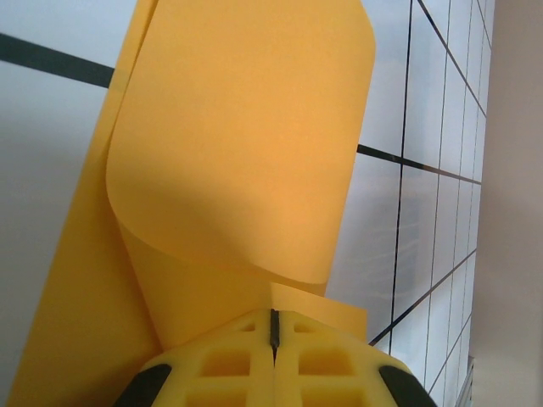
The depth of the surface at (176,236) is 0.08 meters.
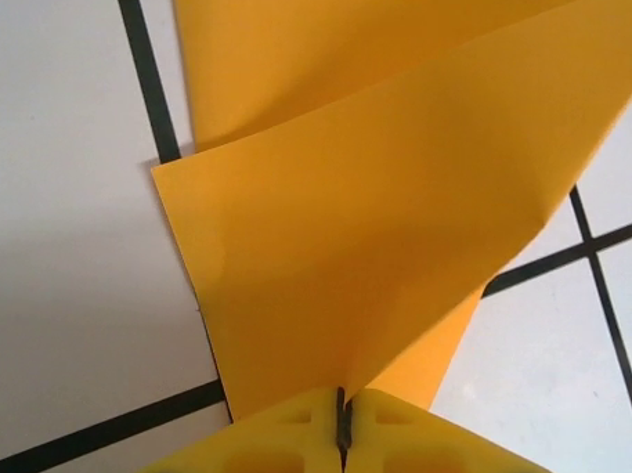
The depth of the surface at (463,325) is 0.12 meters.
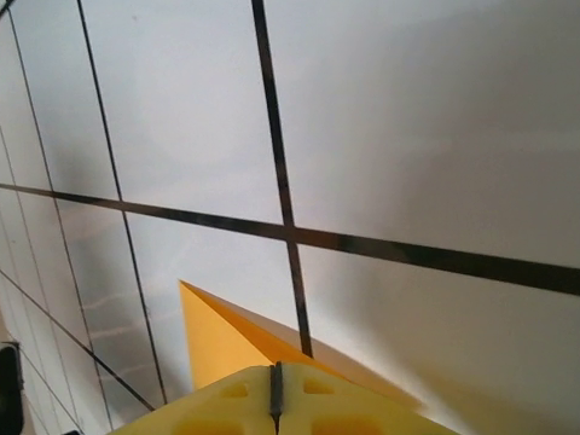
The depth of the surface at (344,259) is 0.10 meters.
